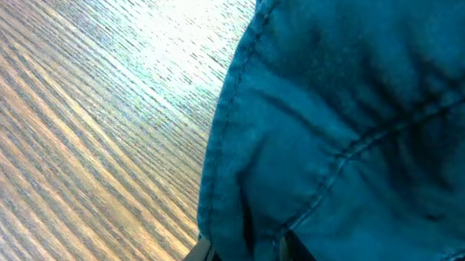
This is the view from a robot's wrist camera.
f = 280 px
Q: Is the cloth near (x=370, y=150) less than 40mm from the gripper's fingertips? Return JSON.
A: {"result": false}
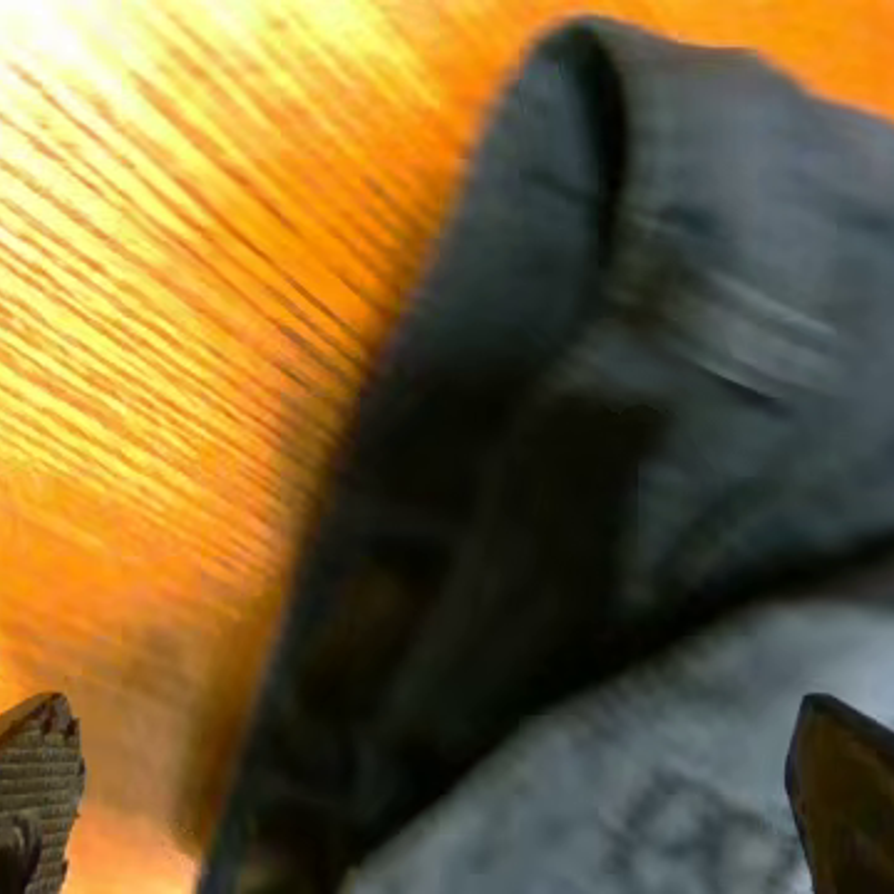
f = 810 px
Q: Is the cloth near (x=746, y=358) less than 40mm from the gripper's fingertips? Return JSON.
A: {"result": false}
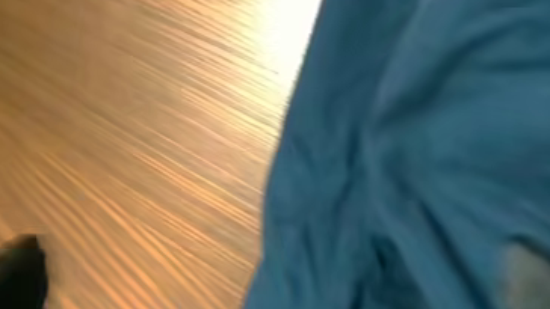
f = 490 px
Q: Is the cloth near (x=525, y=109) less than 300mm from the gripper's fingertips? Return JSON.
A: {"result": true}
